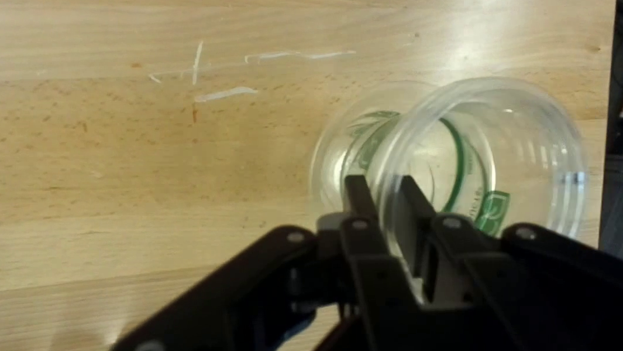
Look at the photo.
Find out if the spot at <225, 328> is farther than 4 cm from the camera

Yes

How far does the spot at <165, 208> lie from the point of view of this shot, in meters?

I'd estimate 0.288 m.

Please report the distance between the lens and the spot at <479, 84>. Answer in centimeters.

I'd estimate 17.0 cm.

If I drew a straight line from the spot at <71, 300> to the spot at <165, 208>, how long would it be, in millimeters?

Best guess: 86 mm.

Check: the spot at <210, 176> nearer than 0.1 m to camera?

No

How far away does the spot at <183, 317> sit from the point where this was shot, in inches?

3.4 in.

